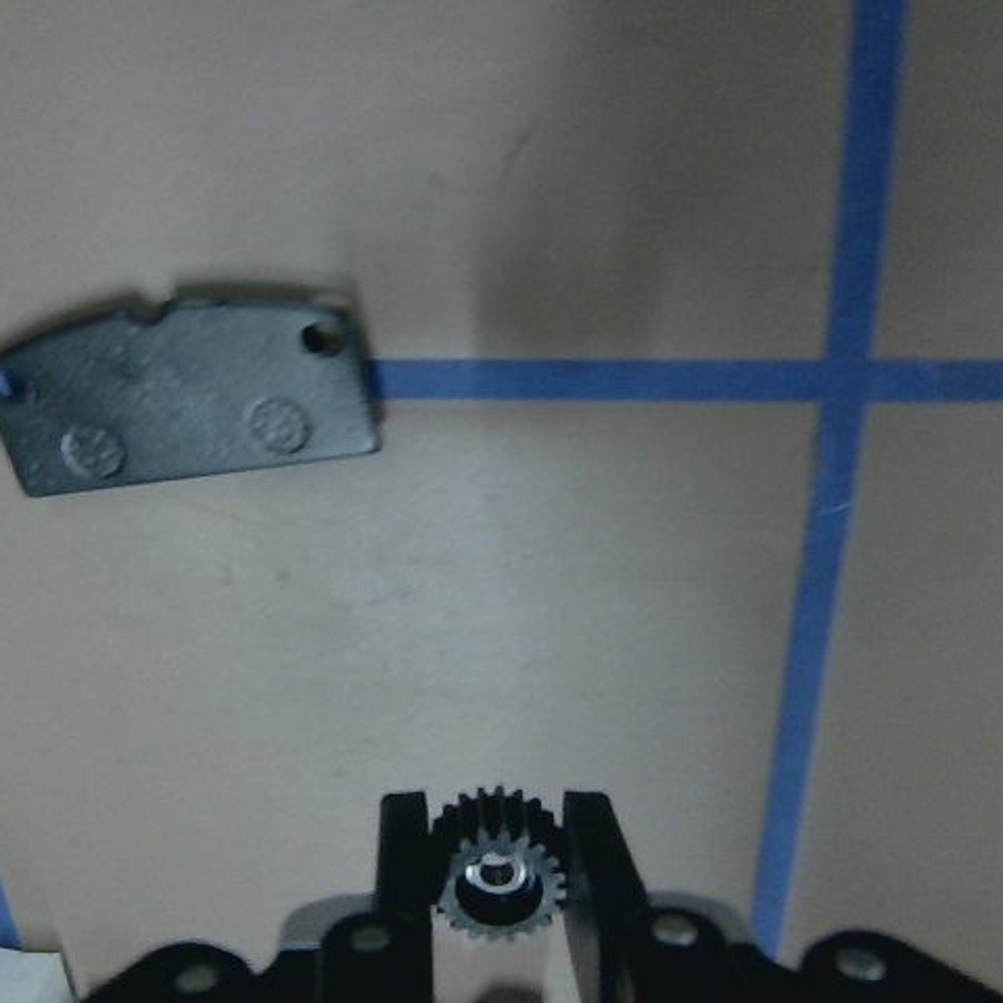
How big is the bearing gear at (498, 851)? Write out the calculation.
Real span ≈ 2.2 cm
Edges: (495, 789), (504, 937)
Span in the image = √((504 - 495)² + (937 - 789)²) = 148 px
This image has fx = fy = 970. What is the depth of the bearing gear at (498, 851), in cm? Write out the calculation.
Depth = focal length · real span / span in the image = 970 · 2.2 / 148 = 14.4 cm
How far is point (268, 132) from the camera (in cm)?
20.2
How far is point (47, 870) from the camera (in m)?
0.306
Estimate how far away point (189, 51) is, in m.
0.197
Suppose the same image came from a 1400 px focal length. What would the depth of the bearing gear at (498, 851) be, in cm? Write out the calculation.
Depth = focal length · real span / span in the image = 1400 · 2.2 / 148 = 20.8 cm
